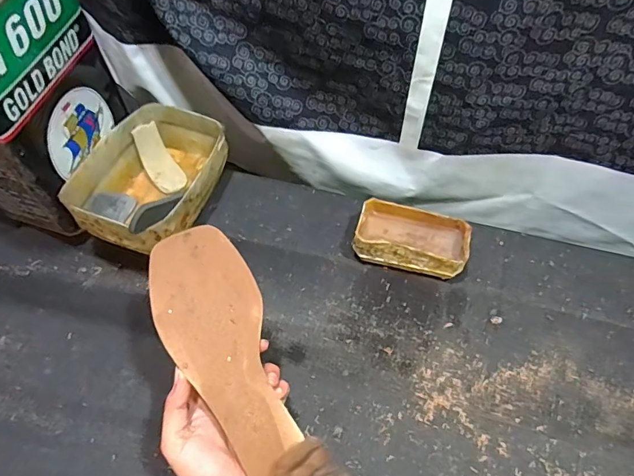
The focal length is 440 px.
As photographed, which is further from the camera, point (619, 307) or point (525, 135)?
point (525, 135)

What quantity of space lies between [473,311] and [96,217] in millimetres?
418

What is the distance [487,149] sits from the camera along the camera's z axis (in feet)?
2.219

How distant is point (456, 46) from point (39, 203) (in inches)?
20.14

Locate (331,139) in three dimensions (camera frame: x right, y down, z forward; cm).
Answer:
(2.3, -15.4, 71.0)

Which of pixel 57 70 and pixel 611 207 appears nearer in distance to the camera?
pixel 57 70

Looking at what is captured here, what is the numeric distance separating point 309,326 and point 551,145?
1.511 ft

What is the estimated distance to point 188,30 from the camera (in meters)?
0.633

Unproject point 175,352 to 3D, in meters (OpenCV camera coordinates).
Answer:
(-0.106, 0.087, 0.335)

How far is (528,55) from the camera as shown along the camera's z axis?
551 mm

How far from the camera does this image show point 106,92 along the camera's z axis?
20.68 inches

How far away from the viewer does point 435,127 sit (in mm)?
648

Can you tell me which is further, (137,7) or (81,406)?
(137,7)

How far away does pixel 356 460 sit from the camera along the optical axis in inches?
15.55

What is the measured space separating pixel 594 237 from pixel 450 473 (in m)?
0.576

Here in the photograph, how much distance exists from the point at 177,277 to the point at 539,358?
15.51 inches

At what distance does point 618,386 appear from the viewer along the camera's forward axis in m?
0.467

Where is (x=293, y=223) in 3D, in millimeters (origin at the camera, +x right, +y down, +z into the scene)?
(-28, -16, 547)

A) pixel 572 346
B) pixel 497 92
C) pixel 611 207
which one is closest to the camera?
pixel 572 346

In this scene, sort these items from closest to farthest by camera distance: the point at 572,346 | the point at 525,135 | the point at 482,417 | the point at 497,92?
1. the point at 482,417
2. the point at 572,346
3. the point at 497,92
4. the point at 525,135

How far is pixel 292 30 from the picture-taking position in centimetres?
60.6

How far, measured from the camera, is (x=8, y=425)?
41.7 centimetres

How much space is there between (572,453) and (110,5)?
79.1 centimetres
